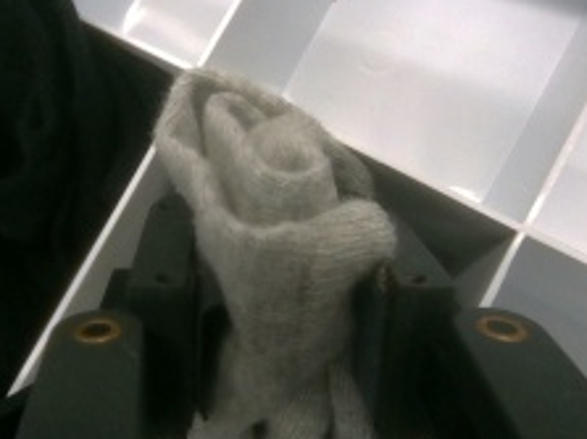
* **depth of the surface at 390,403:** 7.8 cm.
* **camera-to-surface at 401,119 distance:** 15.3 cm.
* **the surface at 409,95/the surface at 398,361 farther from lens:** The surface at 409,95.
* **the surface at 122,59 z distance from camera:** 10.3 cm.
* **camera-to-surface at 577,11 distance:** 15.3 cm.
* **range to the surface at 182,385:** 7.2 cm.
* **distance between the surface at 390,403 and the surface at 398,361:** 0.6 cm.
